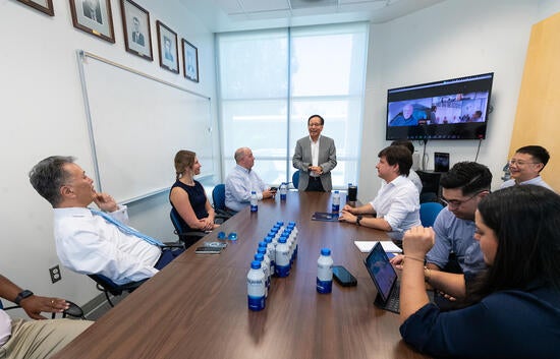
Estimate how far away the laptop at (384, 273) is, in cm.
99.5
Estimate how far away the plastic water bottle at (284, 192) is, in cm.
271.1
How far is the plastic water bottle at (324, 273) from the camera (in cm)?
100.2
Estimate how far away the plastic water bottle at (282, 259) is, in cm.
112.8
